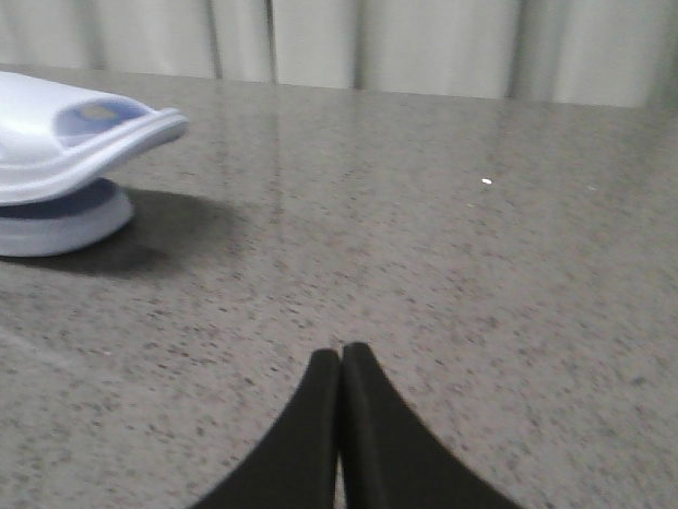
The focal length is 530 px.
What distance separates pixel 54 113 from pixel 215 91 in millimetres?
350

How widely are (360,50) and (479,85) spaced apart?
136 millimetres

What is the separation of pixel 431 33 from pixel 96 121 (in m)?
0.392

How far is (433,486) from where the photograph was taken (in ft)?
0.216

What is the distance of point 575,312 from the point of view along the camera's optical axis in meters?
0.268

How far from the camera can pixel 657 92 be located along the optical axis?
0.528 meters

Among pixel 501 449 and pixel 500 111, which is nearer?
pixel 501 449

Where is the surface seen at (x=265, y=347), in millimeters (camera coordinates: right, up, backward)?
(-34, -43, -250)

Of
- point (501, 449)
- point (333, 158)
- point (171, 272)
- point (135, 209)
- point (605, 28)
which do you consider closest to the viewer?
point (501, 449)

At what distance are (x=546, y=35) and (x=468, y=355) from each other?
418 millimetres

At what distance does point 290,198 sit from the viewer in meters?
0.378

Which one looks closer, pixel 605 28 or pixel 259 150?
pixel 259 150

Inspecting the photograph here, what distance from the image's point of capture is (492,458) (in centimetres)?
19.9

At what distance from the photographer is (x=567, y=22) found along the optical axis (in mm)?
515

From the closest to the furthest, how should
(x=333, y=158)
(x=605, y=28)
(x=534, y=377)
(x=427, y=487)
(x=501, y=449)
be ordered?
(x=427, y=487) < (x=501, y=449) < (x=534, y=377) < (x=333, y=158) < (x=605, y=28)

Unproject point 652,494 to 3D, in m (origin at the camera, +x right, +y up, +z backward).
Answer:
(0.107, -0.082, -0.185)

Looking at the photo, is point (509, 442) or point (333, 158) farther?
point (333, 158)

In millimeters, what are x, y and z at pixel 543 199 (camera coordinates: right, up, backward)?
(142, 38, -370)

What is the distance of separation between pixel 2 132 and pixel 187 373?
149mm

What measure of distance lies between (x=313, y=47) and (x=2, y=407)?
1.579 ft

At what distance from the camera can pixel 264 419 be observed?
0.705ft

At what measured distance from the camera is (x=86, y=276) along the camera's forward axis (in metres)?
0.301

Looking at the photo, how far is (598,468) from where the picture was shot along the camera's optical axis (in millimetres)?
195
